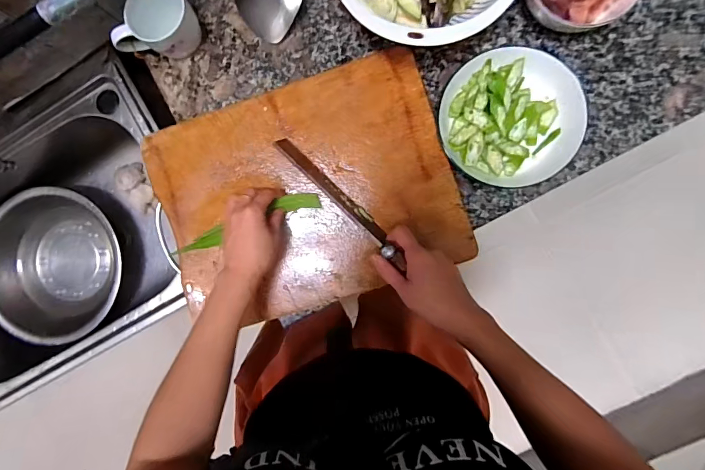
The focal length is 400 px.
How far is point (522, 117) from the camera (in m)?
0.50
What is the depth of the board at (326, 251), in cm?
55.4
